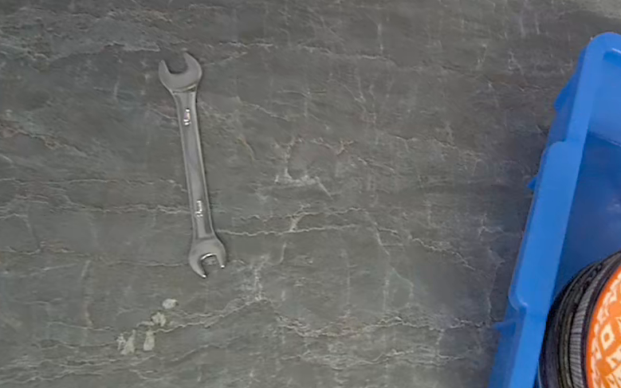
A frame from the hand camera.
(1) distance camera the spot at (x=442, y=331)
[cm] Return JSON.
Solution: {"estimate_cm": 34.7}
(2) distance camera the spot at (x=469, y=18)
[cm] Return JSON.
Solution: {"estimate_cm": 40.4}
(3) distance camera the spot at (x=349, y=309)
[cm] Return JSON.
Solution: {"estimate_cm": 35.5}
(4) distance camera the spot at (x=304, y=127)
[cm] Return JSON.
Solution: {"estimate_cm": 38.7}
(5) distance camera the spot at (x=351, y=382)
[cm] Return JSON.
Solution: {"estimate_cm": 34.4}
